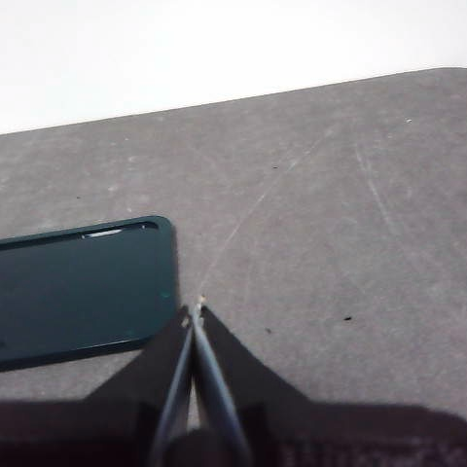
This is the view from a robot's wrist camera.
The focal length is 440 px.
Question: Left or right of the claw is the black tray seen at x=21, y=297?
Answer: left

